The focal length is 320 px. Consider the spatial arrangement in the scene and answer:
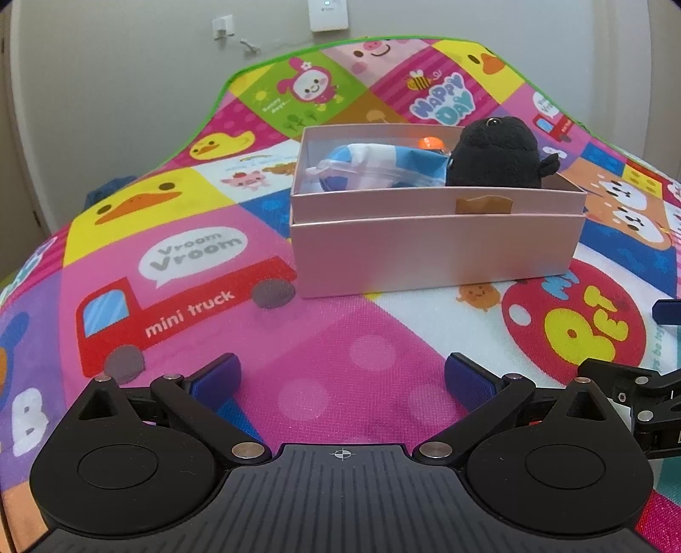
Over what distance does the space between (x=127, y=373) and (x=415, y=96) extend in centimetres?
63.2

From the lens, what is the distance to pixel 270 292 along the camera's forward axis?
0.647 ft

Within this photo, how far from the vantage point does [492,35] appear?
2.559ft

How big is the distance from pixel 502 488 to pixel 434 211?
145 millimetres

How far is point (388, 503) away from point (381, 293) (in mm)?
153

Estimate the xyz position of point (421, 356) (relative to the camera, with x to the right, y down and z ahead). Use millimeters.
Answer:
(41, 39, 156)

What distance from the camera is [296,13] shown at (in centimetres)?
82.1

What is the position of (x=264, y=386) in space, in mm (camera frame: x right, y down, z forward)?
(-37, 51, 143)

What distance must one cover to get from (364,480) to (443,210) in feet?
0.481

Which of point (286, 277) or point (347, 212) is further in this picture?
point (286, 277)

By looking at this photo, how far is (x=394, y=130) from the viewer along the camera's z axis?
11.24 inches

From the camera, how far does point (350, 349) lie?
0.530 ft

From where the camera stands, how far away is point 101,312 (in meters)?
0.170

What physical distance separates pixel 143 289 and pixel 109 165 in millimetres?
1613

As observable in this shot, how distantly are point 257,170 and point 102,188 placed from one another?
1.365 m

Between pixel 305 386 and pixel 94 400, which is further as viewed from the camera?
pixel 305 386

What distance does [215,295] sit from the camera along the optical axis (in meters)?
0.192

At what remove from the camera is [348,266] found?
18.1cm

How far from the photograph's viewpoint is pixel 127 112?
1.068 m

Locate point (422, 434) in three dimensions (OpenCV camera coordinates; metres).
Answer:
(0.034, 0.065, 0.119)

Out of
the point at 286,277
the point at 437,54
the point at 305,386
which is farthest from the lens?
the point at 437,54

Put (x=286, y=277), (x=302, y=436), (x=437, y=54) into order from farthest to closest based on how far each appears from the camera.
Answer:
(x=437, y=54), (x=286, y=277), (x=302, y=436)

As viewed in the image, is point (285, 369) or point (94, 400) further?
point (285, 369)
